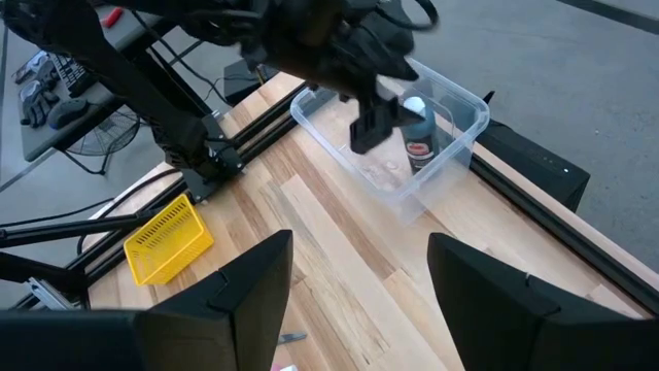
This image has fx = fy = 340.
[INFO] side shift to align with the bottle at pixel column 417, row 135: Right by 108mm.
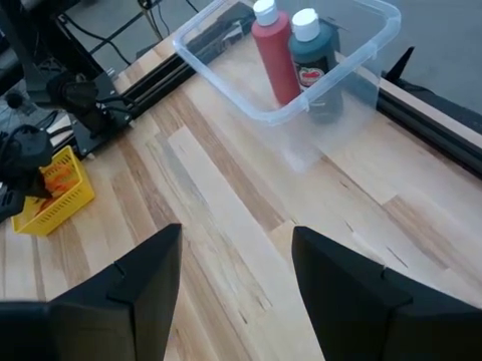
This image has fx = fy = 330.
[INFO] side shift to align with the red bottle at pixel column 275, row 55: Right by 79mm.
